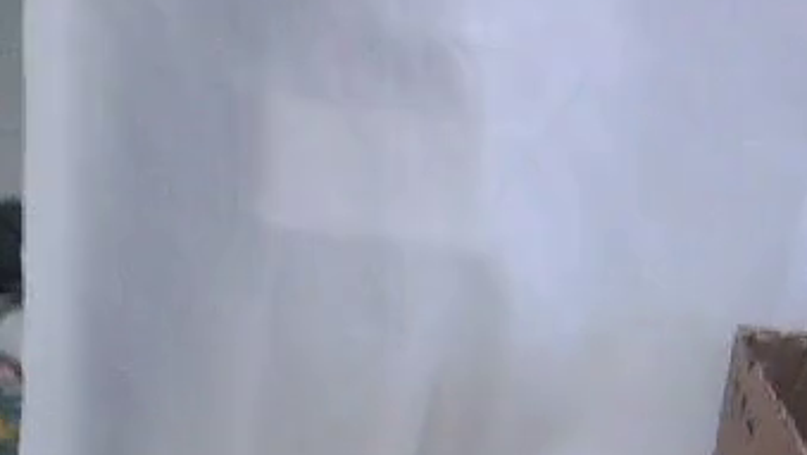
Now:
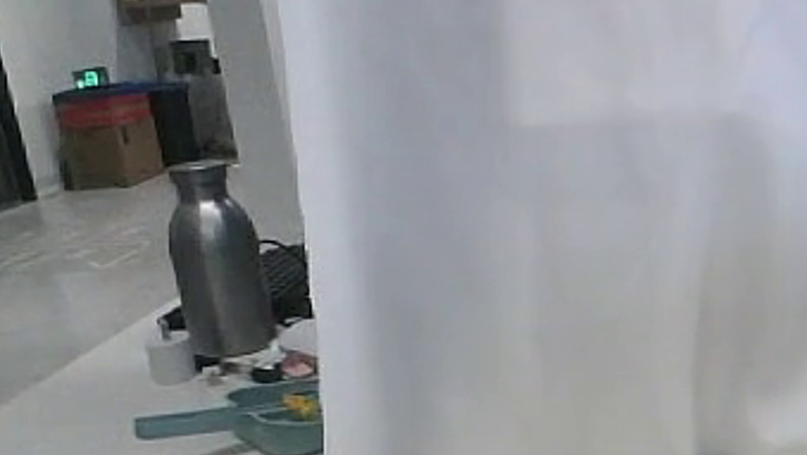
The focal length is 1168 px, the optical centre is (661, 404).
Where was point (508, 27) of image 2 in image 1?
[267, 134]
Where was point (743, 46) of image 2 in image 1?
[496, 196]
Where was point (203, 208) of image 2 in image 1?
out of view
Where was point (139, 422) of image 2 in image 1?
out of view
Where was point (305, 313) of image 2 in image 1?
[16, 297]
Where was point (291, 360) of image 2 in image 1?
out of view
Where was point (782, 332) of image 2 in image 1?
[497, 451]
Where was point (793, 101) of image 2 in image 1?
[536, 252]
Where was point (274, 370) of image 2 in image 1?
out of view
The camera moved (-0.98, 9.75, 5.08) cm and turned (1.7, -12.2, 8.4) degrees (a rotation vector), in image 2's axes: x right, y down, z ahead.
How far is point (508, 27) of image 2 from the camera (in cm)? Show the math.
In image 1: (267, 134)
Lens distortion: small
Without the rotation = (267, 134) rotated by (-1.7, 12.2, -8.4) degrees = (500, 222)
Shift in y = 222 - 27 = 195 px
Pixels from centre = 222 - 404 = -182 px
Depth = (focal length * move down - pixels from centre * move ahead) / shift = (1168 * 9.75 - (-182) * 5.08) / 195 = (11388 - (-924.56)) / 195 = 12312.56 / 195 = 63.1 cm
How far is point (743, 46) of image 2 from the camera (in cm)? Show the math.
In image 1: (496, 196)
Lens distortion: small
Without the rotation = (496, 196) rotated by (-1.7, 12.2, -8.4) degrees = (720, 241)
Shift in y = 241 - 46 = 195 px
Pixels from centre = 241 - 404 = -163 px
Depth = (focal length * move down - pixels from centre * move ahead) / shift = (1168 * 9.75 - (-163) * 5.08) / 195 = (11388 - (-828.04)) / 195 = 12216.04 / 195 = 62.6 cm
